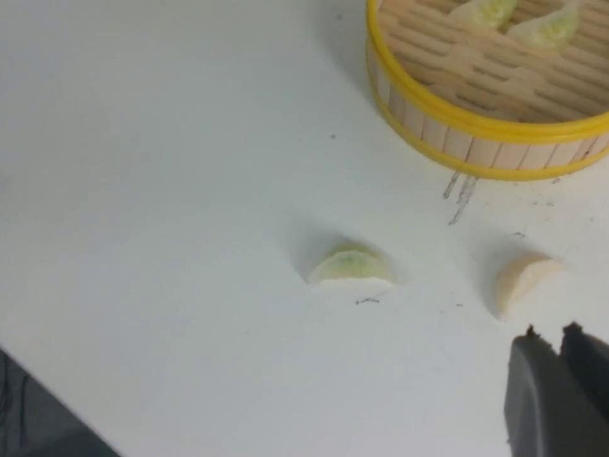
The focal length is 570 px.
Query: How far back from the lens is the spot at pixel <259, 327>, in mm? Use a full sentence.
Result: Relative to the camera, the spot at pixel <259, 327> sits at a depth of 404 mm.
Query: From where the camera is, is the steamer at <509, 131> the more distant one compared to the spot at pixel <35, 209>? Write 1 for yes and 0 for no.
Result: 0
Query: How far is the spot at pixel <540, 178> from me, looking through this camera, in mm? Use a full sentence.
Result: Seen from the camera, the spot at pixel <540, 178> lies at a depth of 425 mm.
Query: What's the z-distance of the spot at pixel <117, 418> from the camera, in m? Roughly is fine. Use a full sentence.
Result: From the lens, the spot at pixel <117, 418> is about 0.39 m away.
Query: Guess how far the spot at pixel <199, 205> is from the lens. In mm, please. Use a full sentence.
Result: The range from the camera to the spot at pixel <199, 205> is 447 mm.
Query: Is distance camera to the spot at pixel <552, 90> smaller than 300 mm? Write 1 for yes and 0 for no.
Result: 0
